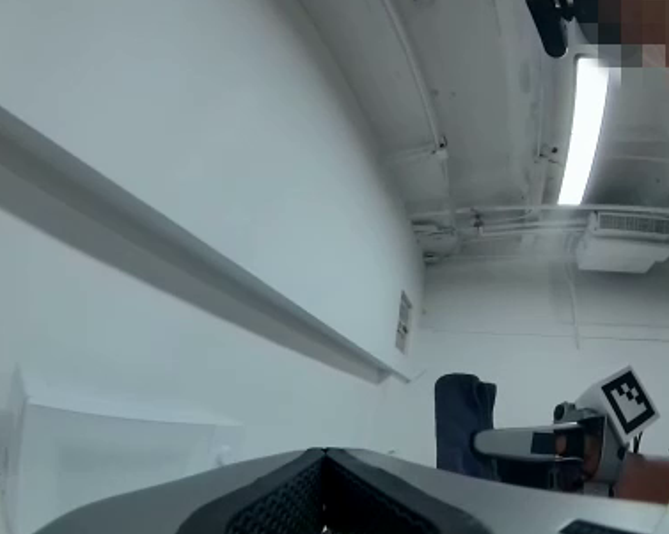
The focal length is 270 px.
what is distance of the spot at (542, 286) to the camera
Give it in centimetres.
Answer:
Approx. 274.1 cm
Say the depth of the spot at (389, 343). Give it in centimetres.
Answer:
Approx. 215.5 cm
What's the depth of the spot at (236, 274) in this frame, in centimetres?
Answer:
Approx. 97.2 cm
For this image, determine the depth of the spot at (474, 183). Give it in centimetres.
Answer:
Approx. 254.6 cm
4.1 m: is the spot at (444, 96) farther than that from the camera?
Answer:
No
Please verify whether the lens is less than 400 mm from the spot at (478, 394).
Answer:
Yes
